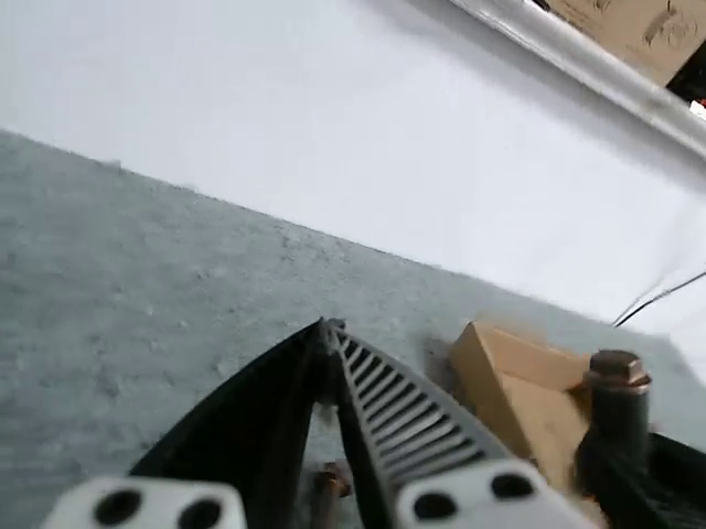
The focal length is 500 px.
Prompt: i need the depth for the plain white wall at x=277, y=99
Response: 0.424 metres

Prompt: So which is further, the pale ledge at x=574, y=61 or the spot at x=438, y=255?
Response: the spot at x=438, y=255

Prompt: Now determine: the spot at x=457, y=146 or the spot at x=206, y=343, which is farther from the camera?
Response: the spot at x=457, y=146

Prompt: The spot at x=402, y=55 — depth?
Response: 0.423 metres

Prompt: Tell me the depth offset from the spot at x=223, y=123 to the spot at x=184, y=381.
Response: -0.157 metres

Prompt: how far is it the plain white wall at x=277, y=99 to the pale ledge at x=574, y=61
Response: 0.271 metres

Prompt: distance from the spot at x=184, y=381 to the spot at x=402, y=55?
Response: 0.315 metres

